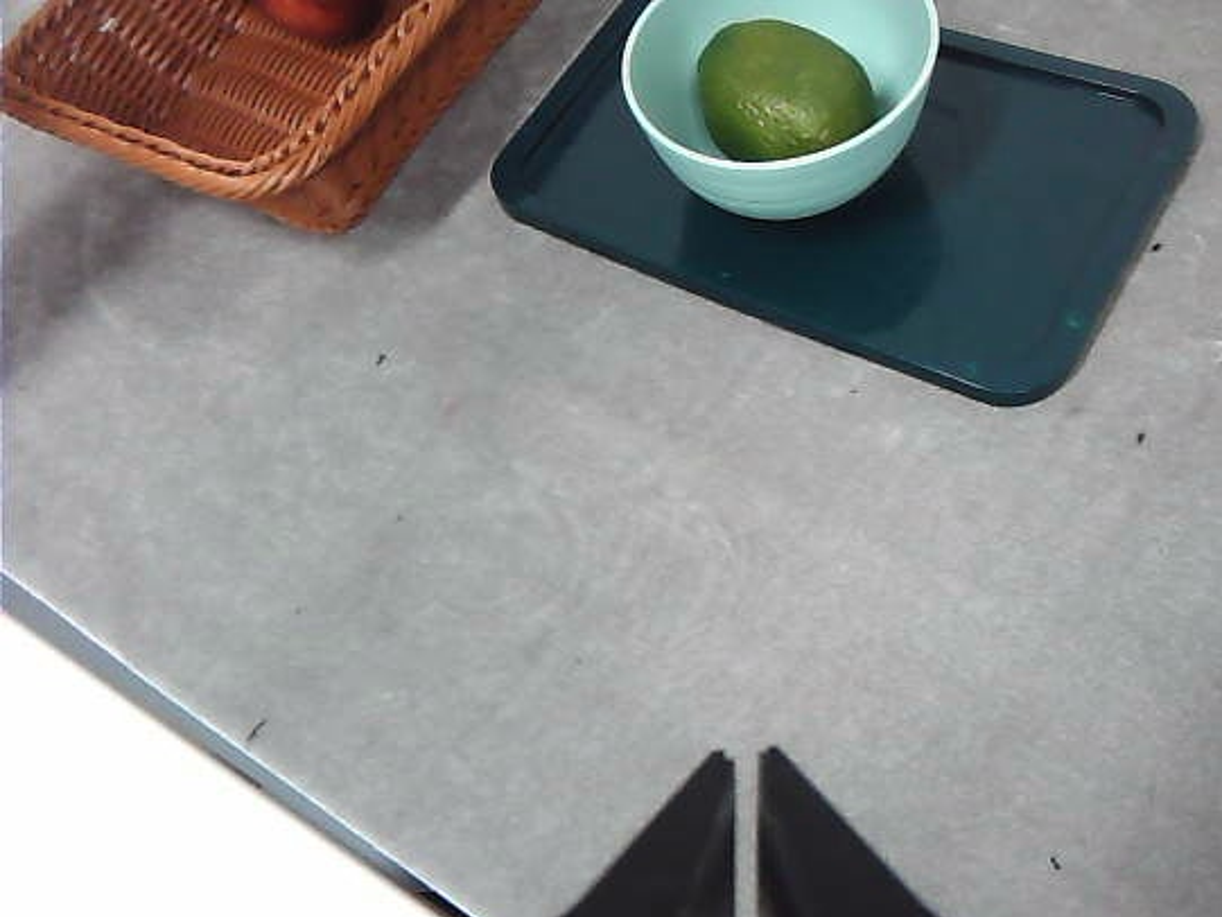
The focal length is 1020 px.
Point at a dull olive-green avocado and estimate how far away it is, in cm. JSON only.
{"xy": [782, 89], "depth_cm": 38.8}
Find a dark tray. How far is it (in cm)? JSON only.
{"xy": [1015, 251], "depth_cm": 39.9}
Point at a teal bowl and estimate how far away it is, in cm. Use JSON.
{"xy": [882, 138], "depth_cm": 36.8}
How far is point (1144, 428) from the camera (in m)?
0.362
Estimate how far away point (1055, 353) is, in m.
0.372
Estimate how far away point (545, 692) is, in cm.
35.1
